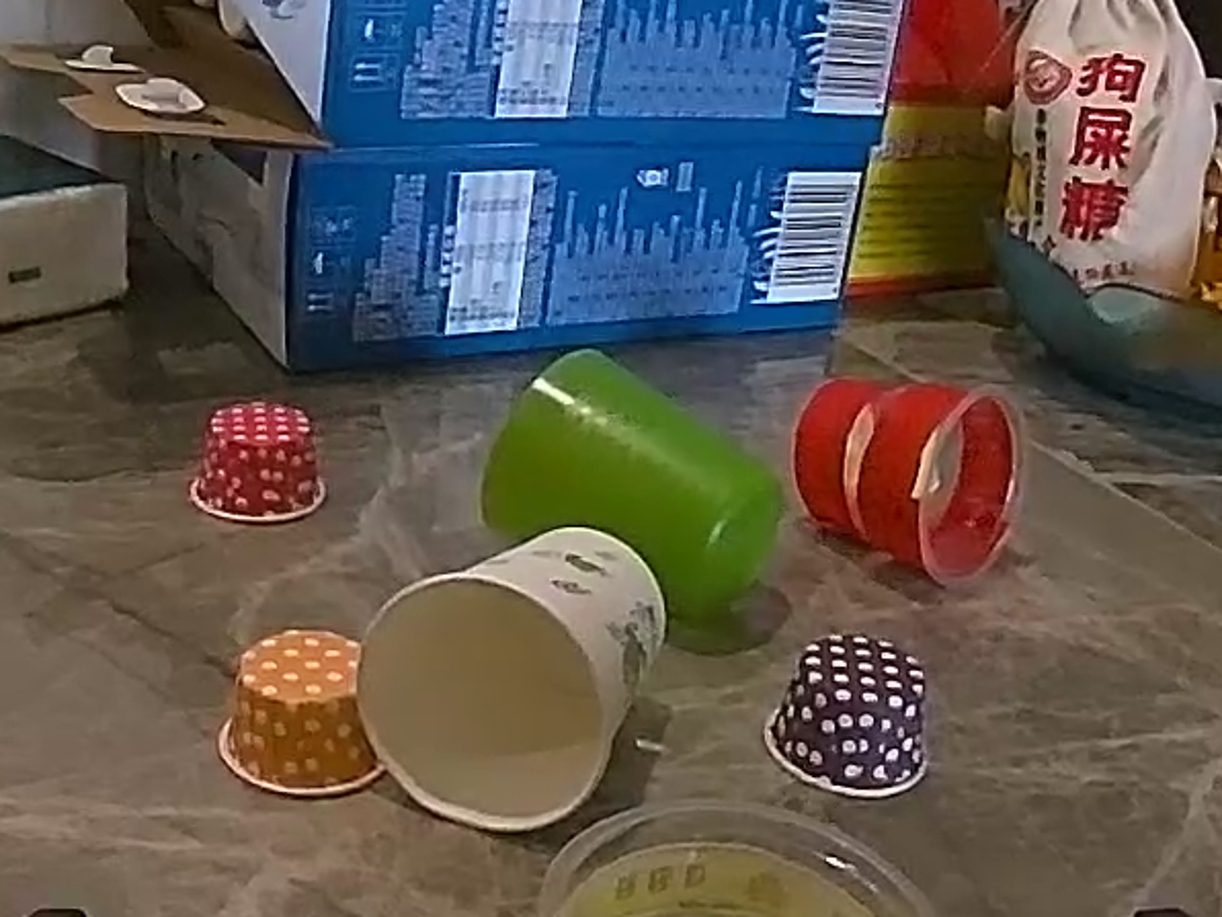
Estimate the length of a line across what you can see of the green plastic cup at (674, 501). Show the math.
Physical size ≈ 9.7 cm
Opposite edges: (505, 423), (771, 546)
Apparent size = √((771 − 505)² + (546 − 423)²) = 293 px
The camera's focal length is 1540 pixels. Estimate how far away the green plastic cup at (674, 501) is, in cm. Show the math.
Distance from the camera = focal length × physical size ÷ apparent size = 1540 × 9.7 ÷ 293 = 51.0 cm
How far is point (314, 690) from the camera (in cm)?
41.1
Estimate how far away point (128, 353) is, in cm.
67.7
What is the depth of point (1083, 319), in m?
0.730
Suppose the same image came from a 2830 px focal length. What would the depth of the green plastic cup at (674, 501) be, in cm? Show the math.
Distance from the camera = focal length × physical size ÷ apparent size = 2830 × 9.7 ÷ 293 = 93.7 cm
